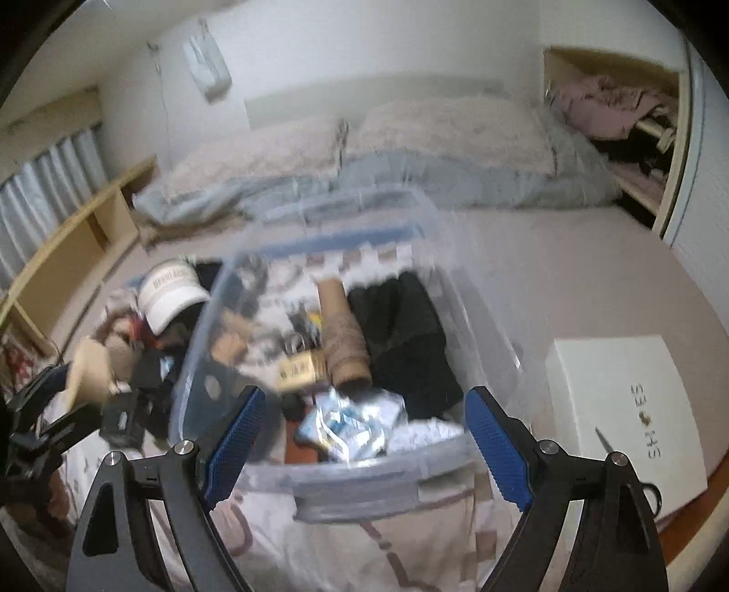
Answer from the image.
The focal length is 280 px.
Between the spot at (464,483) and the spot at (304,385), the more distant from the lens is the spot at (304,385).
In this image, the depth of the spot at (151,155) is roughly 94 centimetres.
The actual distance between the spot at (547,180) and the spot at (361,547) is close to 97 centimetres.
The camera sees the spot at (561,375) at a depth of 32 centimetres.
